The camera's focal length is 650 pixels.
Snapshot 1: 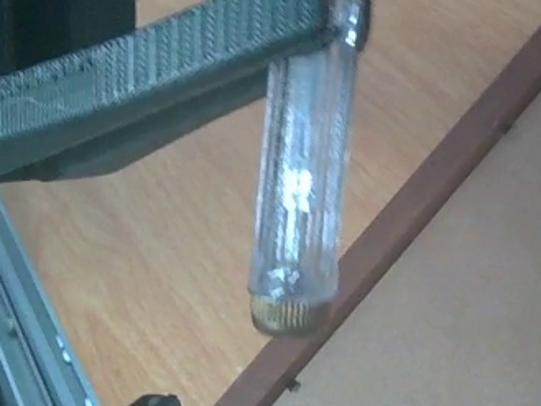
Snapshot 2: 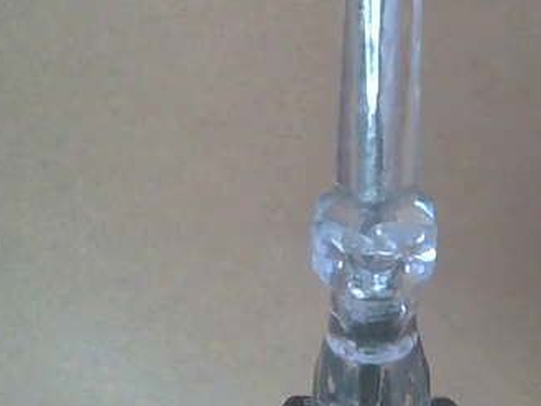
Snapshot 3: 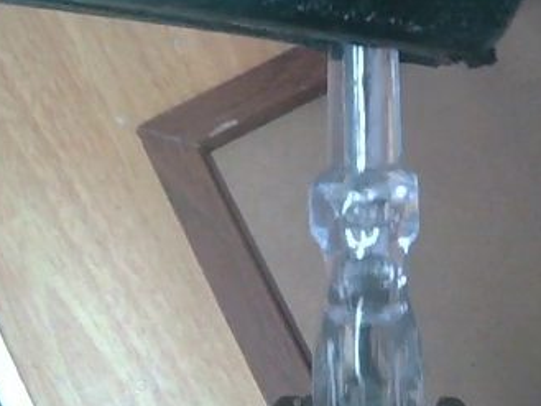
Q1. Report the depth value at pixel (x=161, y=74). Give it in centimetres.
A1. 23.5 cm

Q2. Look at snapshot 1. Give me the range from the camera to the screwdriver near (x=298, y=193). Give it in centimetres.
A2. 9.9 cm

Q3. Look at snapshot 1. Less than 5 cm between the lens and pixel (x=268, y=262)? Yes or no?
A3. No

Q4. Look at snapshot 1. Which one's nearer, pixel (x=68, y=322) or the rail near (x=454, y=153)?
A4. The rail near (x=454, y=153)

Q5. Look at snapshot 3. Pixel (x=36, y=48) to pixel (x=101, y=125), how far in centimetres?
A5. 3.9 cm

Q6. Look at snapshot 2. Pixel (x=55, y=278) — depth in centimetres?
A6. 21.8 cm

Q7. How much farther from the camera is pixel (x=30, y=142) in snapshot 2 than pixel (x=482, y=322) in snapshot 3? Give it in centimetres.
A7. 3.3 cm

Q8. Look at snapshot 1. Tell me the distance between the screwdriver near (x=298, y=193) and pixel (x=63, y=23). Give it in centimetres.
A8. 6.0 cm

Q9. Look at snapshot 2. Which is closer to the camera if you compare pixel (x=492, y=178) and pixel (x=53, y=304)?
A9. Pixel (x=492, y=178)

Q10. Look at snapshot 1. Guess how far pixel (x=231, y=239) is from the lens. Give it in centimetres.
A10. 31.6 cm

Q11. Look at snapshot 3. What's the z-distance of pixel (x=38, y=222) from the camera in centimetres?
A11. 22.9 cm

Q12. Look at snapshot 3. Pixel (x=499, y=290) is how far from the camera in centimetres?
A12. 19.4 cm

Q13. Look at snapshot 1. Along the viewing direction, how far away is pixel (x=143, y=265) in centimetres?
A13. 34.0 cm

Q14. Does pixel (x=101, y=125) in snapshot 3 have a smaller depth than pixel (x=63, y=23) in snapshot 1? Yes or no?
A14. No

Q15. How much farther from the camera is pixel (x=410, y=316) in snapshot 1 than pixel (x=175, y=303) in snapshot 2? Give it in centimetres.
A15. 4.4 cm

